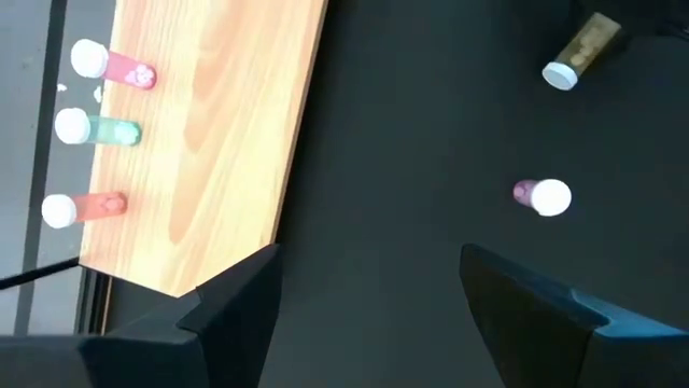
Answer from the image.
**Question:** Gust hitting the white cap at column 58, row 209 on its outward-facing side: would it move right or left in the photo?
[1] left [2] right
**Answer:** 2

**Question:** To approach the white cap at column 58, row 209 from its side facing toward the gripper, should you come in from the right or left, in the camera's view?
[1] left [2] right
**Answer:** 2

